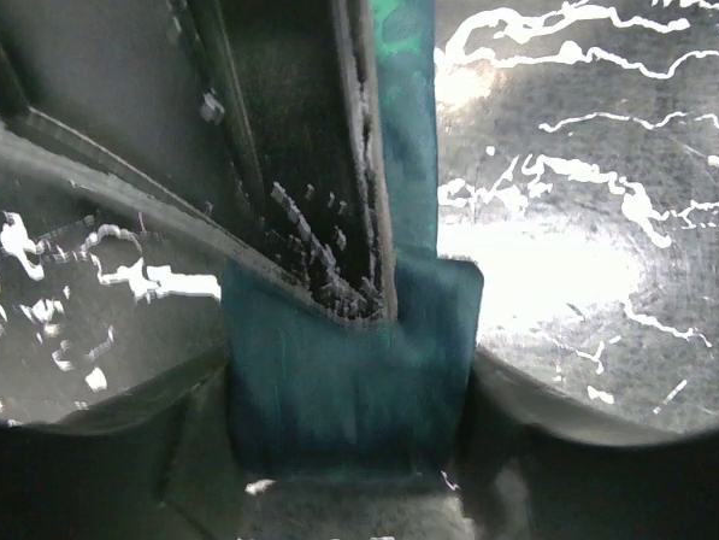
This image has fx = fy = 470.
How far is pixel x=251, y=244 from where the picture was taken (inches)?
roughly 3.6 in
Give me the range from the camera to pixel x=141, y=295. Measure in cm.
roughly 15.7 cm
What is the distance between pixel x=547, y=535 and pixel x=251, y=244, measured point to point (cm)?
roughly 6.9 cm
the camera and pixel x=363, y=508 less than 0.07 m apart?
no
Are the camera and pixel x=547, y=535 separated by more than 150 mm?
no
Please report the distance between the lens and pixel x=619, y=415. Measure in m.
roughly 0.150 m
